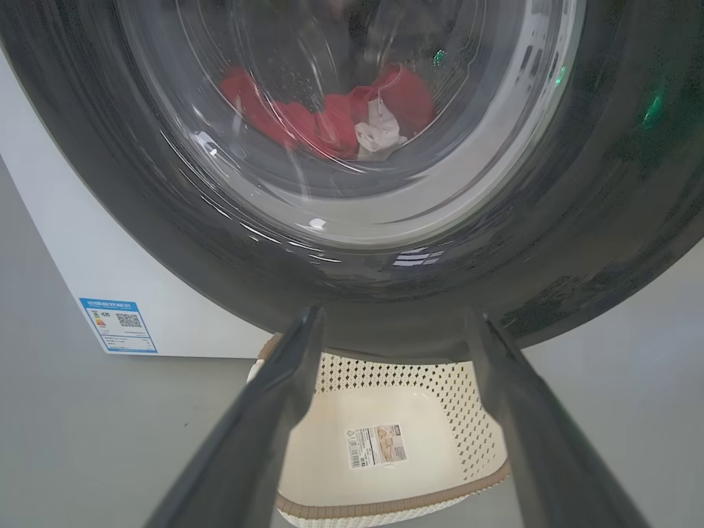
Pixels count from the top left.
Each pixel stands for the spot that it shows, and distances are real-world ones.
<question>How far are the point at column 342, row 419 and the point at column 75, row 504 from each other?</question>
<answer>0.302 m.</answer>
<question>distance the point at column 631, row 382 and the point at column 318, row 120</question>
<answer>0.652 m.</answer>
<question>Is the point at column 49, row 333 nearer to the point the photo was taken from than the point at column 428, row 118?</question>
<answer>No.</answer>
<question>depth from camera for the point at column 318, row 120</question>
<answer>0.396 m.</answer>
